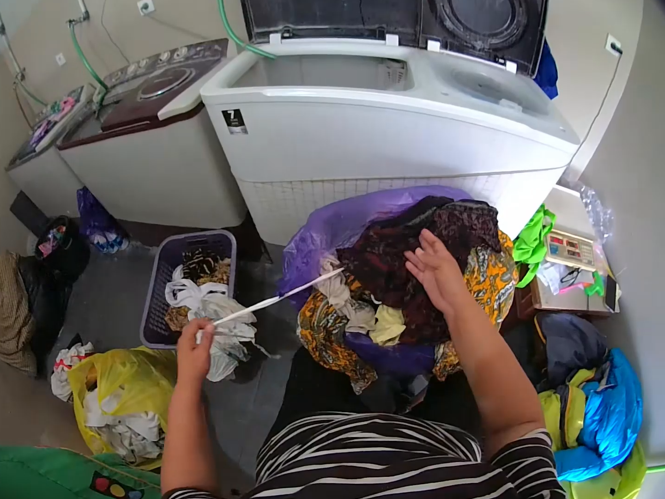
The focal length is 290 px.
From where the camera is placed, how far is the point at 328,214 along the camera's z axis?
0.640 meters

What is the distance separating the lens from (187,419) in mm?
345

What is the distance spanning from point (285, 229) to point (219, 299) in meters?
0.355

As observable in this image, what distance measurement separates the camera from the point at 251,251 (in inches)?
57.23

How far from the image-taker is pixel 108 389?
0.644 metres

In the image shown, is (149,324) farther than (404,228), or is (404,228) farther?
(149,324)

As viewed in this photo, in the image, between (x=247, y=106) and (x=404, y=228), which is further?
(x=247, y=106)

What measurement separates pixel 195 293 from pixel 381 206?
2.891ft

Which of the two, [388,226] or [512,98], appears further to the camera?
[512,98]

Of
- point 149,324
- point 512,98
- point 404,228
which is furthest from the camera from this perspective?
point 149,324

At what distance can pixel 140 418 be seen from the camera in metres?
0.702

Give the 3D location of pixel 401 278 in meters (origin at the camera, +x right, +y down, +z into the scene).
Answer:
(0.129, 0.054, 0.518)

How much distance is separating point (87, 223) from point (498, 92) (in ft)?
6.792

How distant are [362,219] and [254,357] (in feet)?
3.053

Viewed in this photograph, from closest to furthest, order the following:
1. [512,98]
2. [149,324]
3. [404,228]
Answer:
[404,228] → [512,98] → [149,324]

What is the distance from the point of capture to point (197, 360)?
0.401 metres

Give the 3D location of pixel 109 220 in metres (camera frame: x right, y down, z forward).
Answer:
(-1.359, -0.199, 1.340)

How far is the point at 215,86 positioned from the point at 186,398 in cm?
69.2

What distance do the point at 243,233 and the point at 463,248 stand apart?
47.18 inches

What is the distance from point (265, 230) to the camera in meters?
1.079

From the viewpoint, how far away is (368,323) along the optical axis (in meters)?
0.573

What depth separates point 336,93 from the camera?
0.530 metres

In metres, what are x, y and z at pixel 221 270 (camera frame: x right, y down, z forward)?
(-0.488, 0.090, 1.187)
